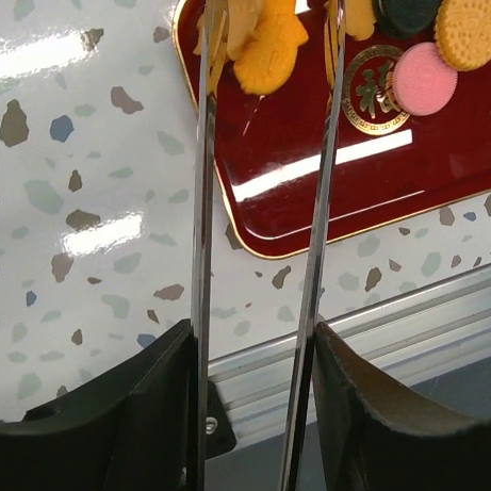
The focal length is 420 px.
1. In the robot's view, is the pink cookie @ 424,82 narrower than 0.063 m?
Yes
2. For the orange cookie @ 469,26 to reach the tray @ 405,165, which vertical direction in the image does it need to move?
Down
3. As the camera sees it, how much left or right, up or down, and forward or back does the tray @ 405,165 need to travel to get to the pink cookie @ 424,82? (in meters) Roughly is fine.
Right by 0.00 m, up by 0.05 m and back by 0.03 m
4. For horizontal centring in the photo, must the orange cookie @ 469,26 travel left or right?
Left
